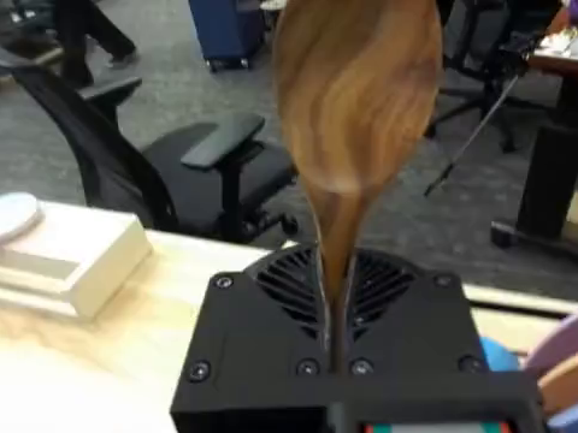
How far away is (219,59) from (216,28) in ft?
0.756

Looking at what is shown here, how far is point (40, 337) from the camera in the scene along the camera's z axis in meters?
0.464

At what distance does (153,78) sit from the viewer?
3466 millimetres

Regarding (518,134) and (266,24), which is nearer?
(518,134)

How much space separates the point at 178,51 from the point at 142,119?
126.6cm

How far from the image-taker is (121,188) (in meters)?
1.230

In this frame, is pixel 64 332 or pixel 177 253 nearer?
pixel 64 332

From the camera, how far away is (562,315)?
302 mm

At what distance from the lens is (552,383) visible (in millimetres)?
209

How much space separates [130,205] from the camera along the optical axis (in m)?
1.208

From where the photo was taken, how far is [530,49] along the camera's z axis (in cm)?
110.9

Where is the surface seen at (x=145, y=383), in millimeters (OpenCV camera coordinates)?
(-126, 147, 405)

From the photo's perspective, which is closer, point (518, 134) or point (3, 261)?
point (3, 261)

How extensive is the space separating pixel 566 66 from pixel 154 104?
8.662ft

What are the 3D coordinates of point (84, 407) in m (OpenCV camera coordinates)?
(-0.173, 0.163, 0.396)

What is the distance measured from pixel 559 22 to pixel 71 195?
2168 mm

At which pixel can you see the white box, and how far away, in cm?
(43, 260), 47.7 cm

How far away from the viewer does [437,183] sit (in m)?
1.871
